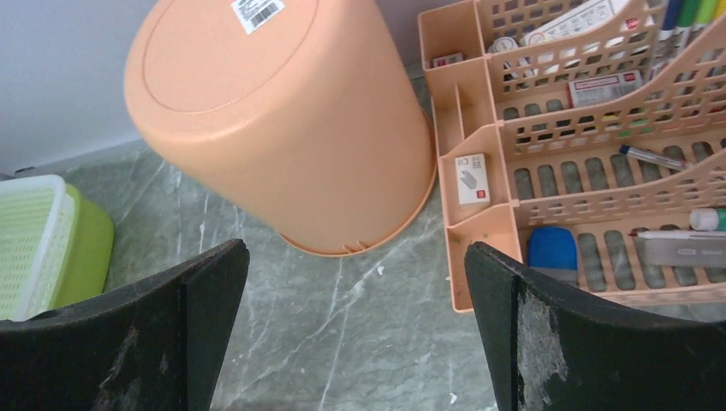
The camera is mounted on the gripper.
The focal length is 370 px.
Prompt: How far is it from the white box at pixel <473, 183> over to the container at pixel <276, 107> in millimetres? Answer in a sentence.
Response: That's roughly 227 millimeters.

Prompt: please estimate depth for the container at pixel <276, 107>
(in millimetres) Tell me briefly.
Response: 228 millimeters.

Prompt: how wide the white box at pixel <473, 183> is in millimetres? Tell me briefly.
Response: Approximately 29 millimeters.

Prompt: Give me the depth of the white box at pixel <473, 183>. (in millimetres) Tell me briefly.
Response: Approximately 381 millimeters.

